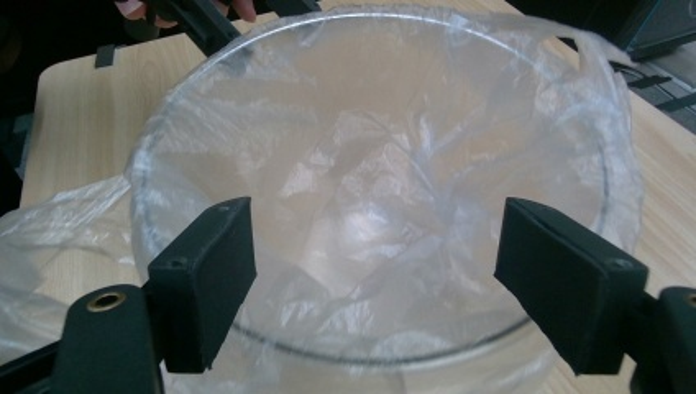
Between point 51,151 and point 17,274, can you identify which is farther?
point 51,151

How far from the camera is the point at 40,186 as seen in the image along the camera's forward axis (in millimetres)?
324

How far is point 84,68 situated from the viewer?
0.429m

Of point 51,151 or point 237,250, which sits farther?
point 51,151

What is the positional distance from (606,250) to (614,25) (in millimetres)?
1431

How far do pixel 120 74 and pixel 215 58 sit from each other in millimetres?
339

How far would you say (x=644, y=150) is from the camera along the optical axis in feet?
1.074

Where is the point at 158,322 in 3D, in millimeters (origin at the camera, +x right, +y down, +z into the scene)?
(-36, 24, 67)

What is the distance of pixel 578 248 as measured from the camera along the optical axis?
0.237 feet

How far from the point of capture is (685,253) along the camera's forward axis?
10.53 inches

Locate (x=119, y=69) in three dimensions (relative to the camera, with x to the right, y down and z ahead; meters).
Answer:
(-0.274, -0.153, 0.425)

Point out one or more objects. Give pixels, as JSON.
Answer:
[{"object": "lined container", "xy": [378, 345]}]

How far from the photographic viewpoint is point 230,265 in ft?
0.271

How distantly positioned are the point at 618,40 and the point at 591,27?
0.100 meters

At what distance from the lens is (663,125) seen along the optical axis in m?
0.345

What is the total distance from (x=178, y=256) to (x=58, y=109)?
1.440ft

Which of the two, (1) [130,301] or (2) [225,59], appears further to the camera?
(2) [225,59]

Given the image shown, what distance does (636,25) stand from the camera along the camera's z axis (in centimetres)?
114.8
